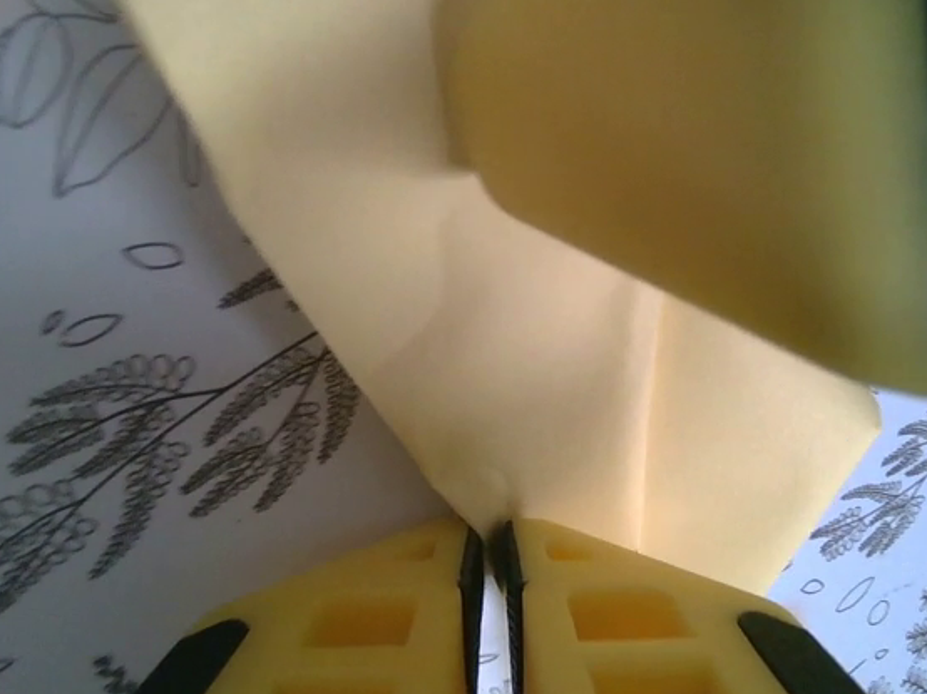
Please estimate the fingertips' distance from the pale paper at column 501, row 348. The pale paper is 3.0 cm away.
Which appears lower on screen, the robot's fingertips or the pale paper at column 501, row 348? The robot's fingertips are lower in the photo.
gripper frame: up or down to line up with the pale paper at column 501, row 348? You'd move up.
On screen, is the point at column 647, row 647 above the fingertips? No.
